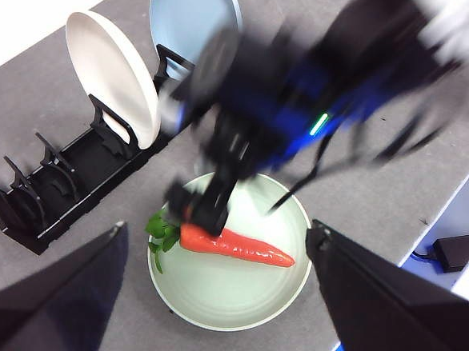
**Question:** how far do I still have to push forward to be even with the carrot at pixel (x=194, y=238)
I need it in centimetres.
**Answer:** roughly 25.8 centimetres

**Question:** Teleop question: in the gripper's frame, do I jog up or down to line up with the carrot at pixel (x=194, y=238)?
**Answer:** down

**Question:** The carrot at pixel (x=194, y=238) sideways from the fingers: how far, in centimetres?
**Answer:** 2.9 centimetres to the left

